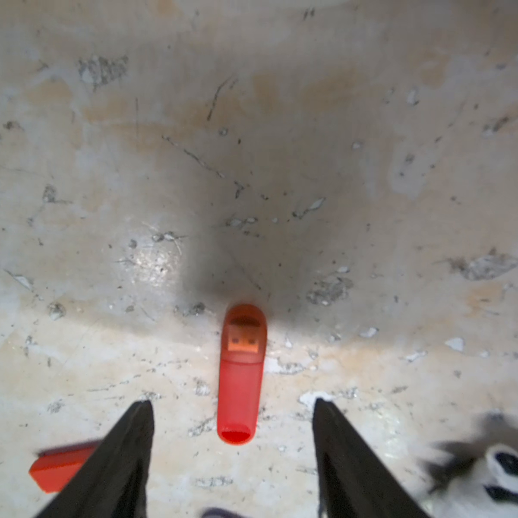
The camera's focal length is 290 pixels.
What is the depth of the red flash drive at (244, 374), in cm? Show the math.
Real size: about 1.6 cm
Edge pixels: (219, 373), (262, 376)
Size in pixels = sqrt((262 - 219)^2 + (376 - 373)^2) = 43 px
Depth = focal length * real size / size in pixels = 290 * 1.6 / 43 = 10.8 cm
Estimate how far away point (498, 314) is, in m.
0.108
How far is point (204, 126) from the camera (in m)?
0.088
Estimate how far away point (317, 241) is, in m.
0.100
